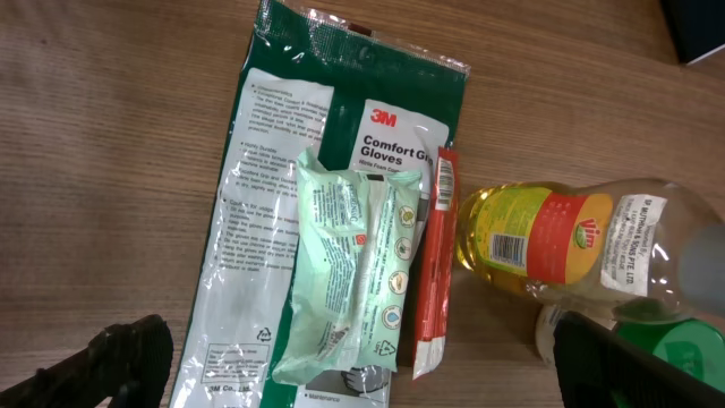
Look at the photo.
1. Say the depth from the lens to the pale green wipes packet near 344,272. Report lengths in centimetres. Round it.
about 19 cm
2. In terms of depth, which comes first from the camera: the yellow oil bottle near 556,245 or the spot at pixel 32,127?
the yellow oil bottle near 556,245
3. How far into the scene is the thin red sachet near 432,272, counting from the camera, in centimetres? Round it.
about 23 cm
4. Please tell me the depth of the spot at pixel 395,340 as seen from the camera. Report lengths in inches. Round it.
about 8 in
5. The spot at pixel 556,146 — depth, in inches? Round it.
about 11 in
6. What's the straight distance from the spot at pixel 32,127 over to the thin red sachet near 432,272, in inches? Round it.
about 9 in
